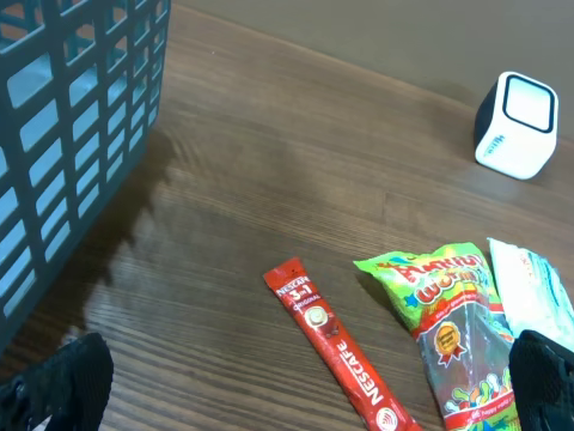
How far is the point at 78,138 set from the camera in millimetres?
219

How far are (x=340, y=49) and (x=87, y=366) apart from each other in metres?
0.617

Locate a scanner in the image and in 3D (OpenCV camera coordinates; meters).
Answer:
(514, 126), at (0.290, -0.113, 0.473)

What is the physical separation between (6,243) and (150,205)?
0.513 feet

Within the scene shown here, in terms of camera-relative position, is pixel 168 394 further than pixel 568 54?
No

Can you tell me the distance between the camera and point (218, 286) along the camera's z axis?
30.8 cm

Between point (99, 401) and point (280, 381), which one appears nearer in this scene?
point (99, 401)

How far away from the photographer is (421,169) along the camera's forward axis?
0.470 metres

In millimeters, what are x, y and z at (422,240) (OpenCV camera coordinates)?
(140, 25, 390)

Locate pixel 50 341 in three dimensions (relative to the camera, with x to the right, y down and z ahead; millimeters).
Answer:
(-152, 81, 258)

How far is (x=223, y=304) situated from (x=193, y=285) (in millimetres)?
28

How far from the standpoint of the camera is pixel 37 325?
26.3 cm

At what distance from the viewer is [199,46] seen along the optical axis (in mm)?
541

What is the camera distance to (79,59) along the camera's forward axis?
19.0 cm

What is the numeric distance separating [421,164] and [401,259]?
19.0cm

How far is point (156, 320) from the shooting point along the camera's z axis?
0.281 m

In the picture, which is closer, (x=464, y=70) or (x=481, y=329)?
(x=481, y=329)

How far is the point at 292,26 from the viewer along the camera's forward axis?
0.603 m
